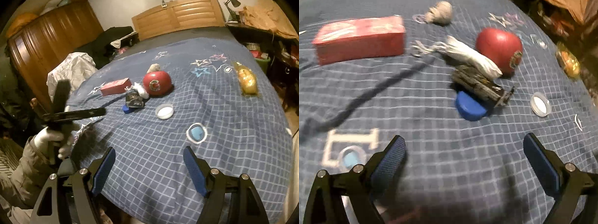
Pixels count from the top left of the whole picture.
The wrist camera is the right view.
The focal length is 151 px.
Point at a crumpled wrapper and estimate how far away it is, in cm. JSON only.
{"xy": [477, 78], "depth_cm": 16.9}
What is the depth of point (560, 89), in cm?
26.1
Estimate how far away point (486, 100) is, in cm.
16.8
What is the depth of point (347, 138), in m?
0.106
